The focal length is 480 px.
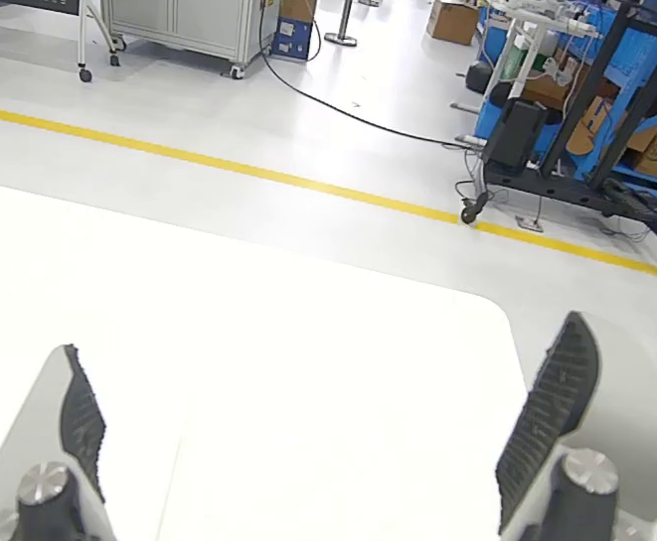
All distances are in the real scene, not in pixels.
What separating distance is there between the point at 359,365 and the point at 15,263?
319 mm

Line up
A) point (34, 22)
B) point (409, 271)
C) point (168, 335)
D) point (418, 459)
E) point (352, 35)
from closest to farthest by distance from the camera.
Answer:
point (418, 459), point (168, 335), point (409, 271), point (34, 22), point (352, 35)

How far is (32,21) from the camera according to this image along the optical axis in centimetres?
334.4

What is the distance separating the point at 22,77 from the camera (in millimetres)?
2572

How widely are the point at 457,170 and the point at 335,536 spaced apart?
259.9 centimetres

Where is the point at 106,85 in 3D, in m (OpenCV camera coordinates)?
(-1.256, -1.080, 2.725)

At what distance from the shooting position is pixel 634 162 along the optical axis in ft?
8.640

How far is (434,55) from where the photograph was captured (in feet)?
15.362

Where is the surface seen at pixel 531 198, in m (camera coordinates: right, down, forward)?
(1.058, -0.375, 2.552)

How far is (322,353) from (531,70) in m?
2.926

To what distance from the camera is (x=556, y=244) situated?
219.4 centimetres

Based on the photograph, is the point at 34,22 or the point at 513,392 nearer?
the point at 513,392

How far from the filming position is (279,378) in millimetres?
369

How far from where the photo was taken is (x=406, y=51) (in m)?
4.605

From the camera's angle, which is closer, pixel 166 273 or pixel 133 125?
pixel 166 273

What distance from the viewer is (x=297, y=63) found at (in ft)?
12.273

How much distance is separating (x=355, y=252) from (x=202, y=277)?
1440 millimetres

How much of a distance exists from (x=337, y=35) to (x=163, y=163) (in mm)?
3099

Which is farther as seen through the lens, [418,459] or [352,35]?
[352,35]

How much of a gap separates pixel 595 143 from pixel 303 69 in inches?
81.48

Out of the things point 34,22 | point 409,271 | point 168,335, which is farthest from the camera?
point 34,22

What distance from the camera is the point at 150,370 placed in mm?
346

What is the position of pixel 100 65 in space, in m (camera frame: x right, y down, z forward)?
(-1.404, -1.305, 2.962)
